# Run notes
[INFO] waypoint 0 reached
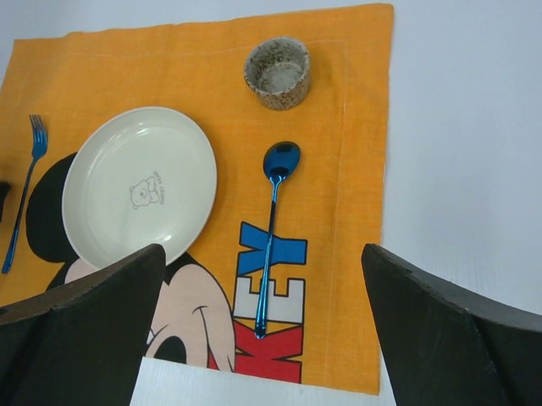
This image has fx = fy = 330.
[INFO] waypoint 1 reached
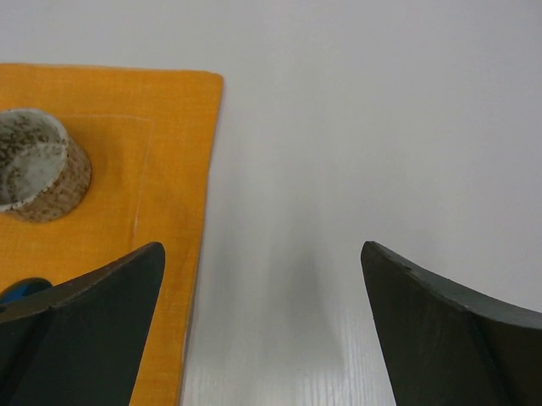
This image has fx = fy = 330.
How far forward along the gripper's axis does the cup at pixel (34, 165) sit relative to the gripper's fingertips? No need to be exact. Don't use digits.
Nine centimetres
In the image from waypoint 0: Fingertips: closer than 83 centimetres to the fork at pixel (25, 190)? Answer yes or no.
Yes
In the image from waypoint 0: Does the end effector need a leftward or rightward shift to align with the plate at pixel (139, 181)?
Left
